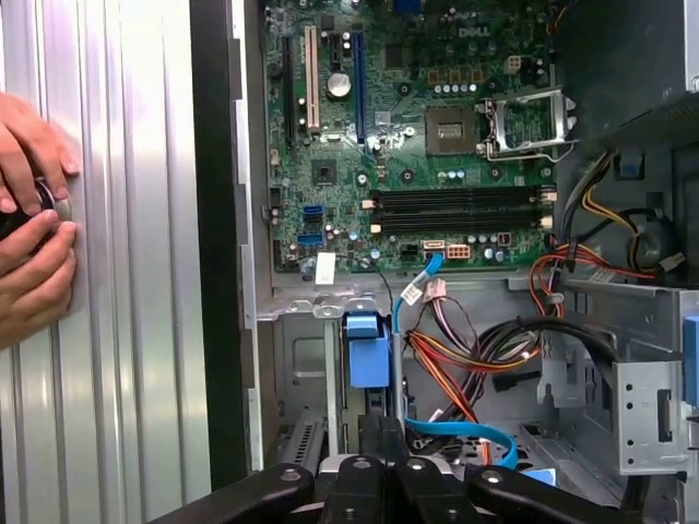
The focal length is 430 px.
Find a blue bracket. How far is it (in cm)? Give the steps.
Location: (367, 330)
Endpoints: (366, 314), (369, 387)
Size in pixels = sqrt((369 - 366)^2 + (387 - 314)^2) = 73 px
Physical size ≈ 3.9 cm
Distance from the camera = focal length * physical size / size in pixels = 430 * 3.9 / 73 = 23.0 cm
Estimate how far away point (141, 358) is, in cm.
40.2
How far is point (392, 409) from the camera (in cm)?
24.7
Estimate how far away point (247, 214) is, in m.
0.226
